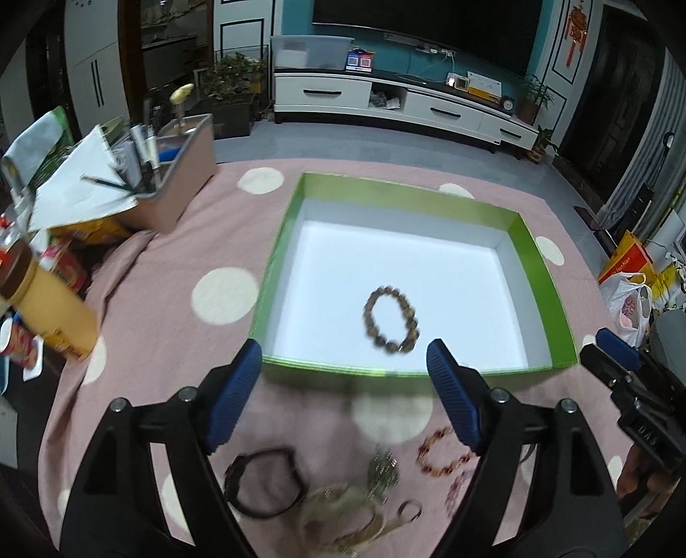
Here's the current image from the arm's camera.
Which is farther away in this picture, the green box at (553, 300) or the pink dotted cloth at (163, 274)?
the pink dotted cloth
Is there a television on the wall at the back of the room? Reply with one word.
Yes
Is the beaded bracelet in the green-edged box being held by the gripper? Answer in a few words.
No, it's lying in the box.
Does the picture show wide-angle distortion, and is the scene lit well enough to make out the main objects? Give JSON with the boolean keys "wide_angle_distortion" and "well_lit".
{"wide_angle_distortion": true, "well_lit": true}
